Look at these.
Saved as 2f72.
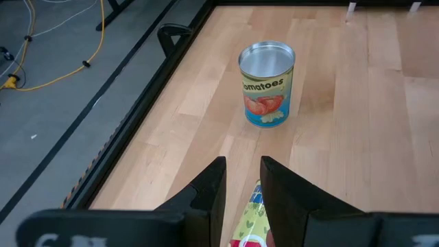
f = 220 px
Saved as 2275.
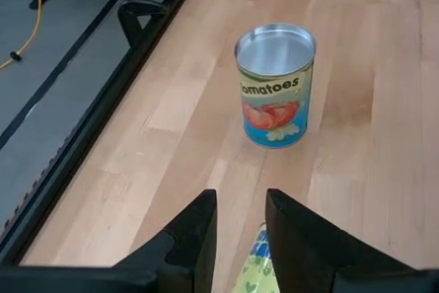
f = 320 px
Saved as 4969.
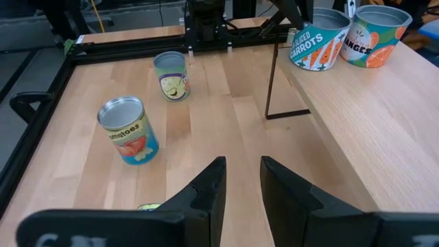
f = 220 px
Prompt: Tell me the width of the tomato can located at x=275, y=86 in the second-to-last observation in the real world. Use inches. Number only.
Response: 2.4

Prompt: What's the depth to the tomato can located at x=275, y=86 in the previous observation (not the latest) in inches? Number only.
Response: 10.2

